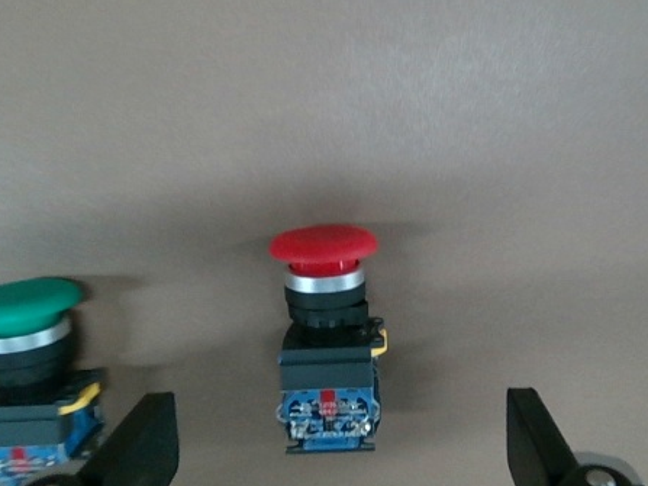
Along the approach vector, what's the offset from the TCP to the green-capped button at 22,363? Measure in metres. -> 0.037 m.
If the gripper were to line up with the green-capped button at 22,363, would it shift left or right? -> Left.
